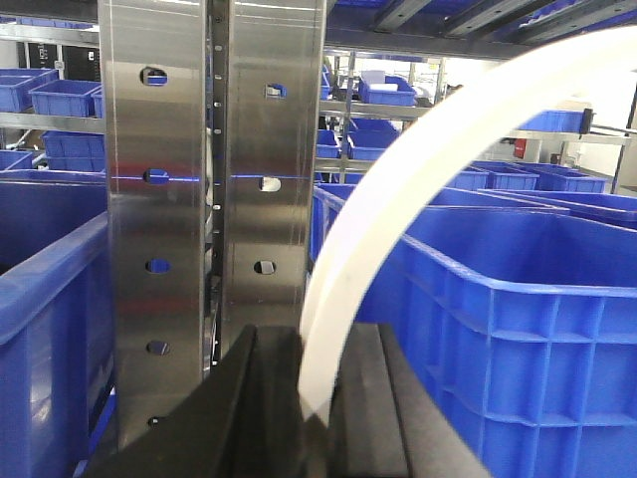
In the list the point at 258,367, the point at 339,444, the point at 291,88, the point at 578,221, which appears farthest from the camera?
the point at 578,221

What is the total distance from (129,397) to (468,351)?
7.21 inches

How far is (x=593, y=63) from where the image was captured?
90 millimetres

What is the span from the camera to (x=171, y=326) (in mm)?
256

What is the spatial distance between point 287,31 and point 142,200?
0.341ft

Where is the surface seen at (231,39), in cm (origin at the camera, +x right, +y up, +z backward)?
(-3.5, 8.0, -22.4)

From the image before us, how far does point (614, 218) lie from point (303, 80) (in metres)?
0.854

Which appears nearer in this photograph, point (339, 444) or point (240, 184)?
point (339, 444)

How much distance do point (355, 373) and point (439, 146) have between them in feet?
0.144

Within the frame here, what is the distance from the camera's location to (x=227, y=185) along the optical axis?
243 millimetres

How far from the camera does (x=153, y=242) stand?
24.3cm

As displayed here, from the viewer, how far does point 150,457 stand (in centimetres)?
6.7

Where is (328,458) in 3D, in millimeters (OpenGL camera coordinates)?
(3, -39, -80)

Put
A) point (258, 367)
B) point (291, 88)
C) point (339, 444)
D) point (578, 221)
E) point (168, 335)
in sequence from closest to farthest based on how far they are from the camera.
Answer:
point (339, 444), point (258, 367), point (291, 88), point (168, 335), point (578, 221)

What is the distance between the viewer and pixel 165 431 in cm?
7.4

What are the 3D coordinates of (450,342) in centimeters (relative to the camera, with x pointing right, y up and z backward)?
(8.2, -7.3, -28.6)

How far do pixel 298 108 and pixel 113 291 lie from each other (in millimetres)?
164

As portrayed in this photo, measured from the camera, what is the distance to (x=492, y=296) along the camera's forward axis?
239 millimetres

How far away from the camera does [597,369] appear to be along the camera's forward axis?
0.246 meters

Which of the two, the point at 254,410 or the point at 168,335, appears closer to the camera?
the point at 254,410

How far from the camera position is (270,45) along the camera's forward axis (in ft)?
0.739

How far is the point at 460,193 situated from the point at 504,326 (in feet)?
3.359
